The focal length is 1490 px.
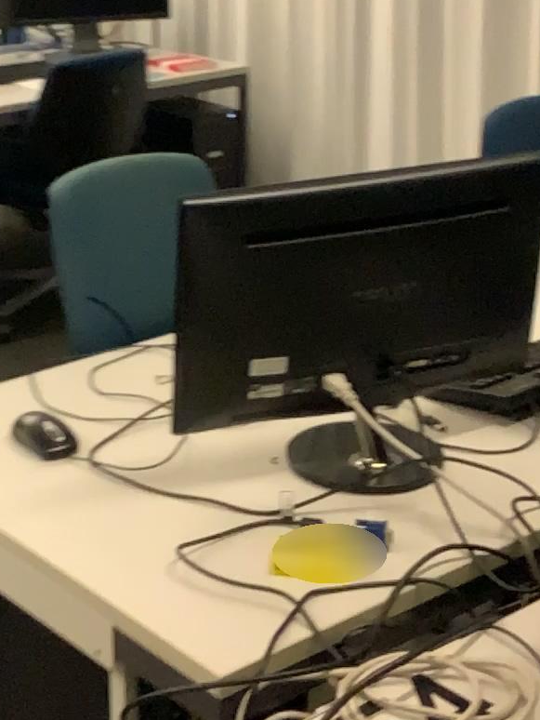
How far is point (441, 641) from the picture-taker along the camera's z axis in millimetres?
1562

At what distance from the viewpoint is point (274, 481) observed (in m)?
1.88

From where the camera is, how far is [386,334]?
74.1 inches

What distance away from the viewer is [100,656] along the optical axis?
1.60 m

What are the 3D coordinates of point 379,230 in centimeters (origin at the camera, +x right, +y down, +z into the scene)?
(13, -16, 181)

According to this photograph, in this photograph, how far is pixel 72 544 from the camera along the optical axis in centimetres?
173

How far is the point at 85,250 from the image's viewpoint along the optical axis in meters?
2.60

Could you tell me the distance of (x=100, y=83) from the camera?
449cm

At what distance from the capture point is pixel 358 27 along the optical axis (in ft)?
15.6

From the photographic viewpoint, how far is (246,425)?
6.47 ft
